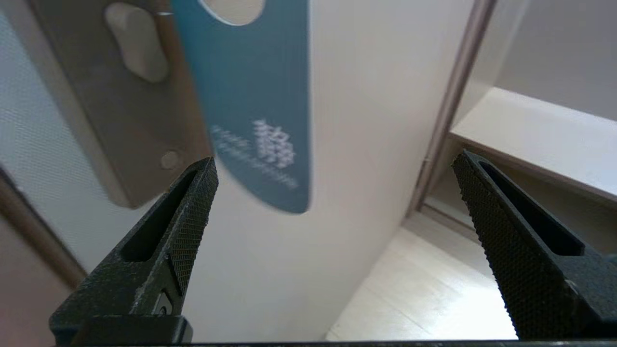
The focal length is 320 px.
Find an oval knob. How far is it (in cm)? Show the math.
Location: (137, 40)
Edges: (120, 50), (157, 33)
Span in the image = sqrt((157 - 120)**2 + (50 - 33)**2) = 41 px
True span ~ 2.4 cm
Depth = focal length * true span / span in the image = 320 * 2.4 / 41 = 18.7 cm
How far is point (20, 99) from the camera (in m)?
0.172
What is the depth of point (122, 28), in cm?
17.2
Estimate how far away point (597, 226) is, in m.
1.155
